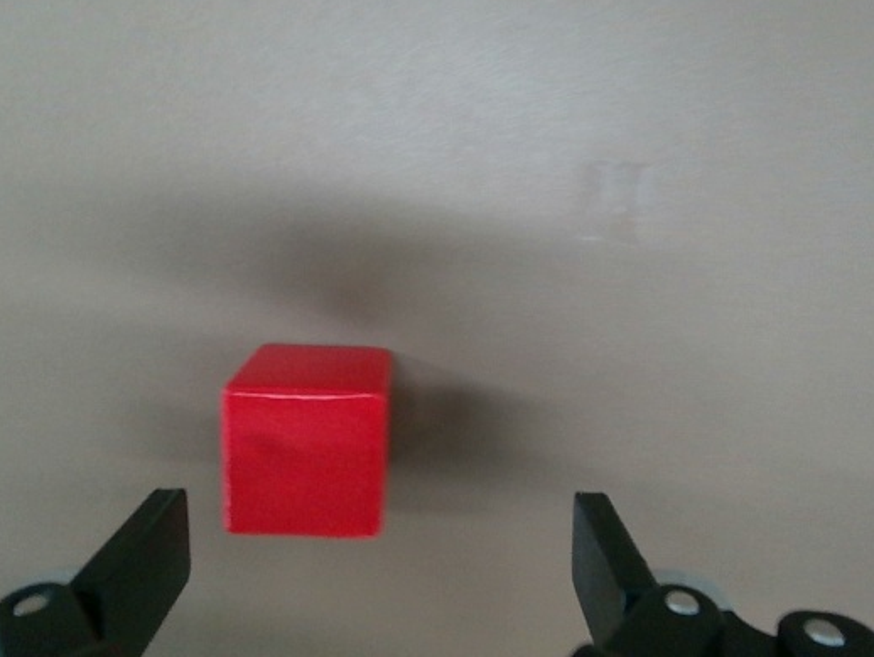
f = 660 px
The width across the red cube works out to 1.8 inches.
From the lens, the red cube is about 7.1 inches away.
